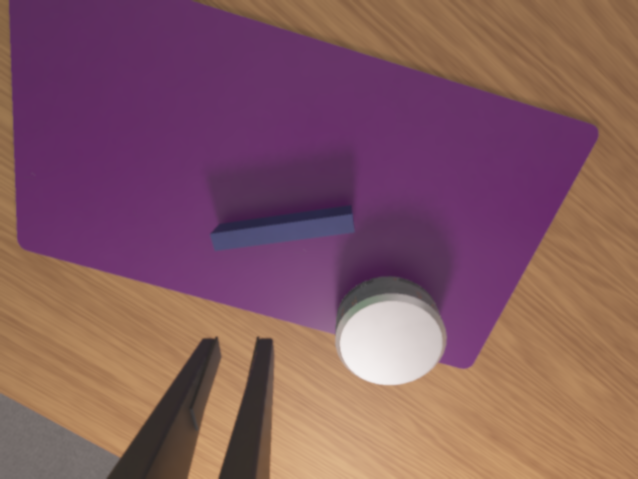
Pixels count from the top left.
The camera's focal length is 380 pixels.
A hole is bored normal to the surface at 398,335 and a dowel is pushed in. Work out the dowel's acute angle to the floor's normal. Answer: Roughly 0 degrees.
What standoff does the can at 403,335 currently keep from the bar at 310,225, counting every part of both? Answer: Roughly 49 mm.
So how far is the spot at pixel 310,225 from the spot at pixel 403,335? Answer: Roughly 109 mm.
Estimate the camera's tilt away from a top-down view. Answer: Roughly 22 degrees.
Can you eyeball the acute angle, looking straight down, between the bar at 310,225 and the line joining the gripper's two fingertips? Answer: Roughly 9 degrees.
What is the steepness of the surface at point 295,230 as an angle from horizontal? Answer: Roughly 0 degrees.
